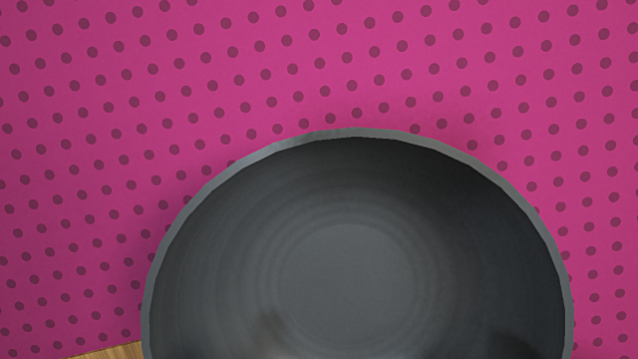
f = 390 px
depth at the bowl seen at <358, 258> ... 17.7 cm
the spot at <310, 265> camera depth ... 17.8 cm
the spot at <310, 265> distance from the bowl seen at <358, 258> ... 2.2 cm
